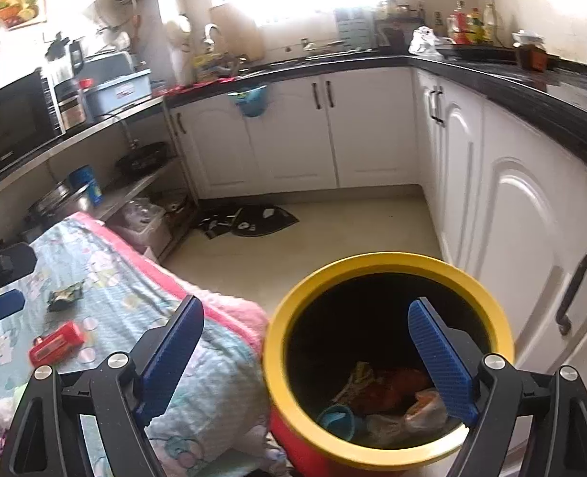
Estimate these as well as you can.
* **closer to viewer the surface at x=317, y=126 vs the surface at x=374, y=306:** surface at x=374, y=306
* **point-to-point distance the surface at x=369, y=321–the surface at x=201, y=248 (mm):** 1221
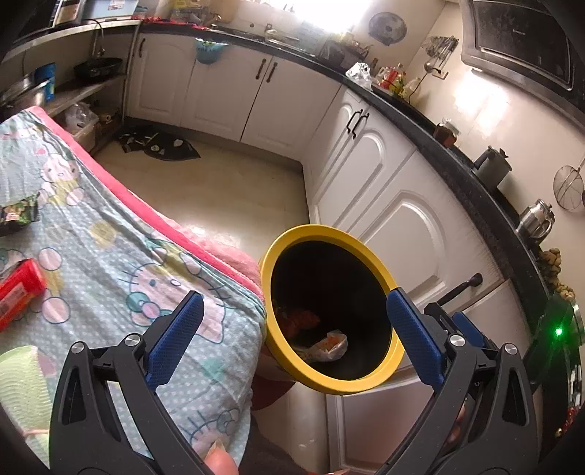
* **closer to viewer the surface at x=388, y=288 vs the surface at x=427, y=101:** surface at x=388, y=288
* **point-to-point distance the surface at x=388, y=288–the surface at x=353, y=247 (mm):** 105
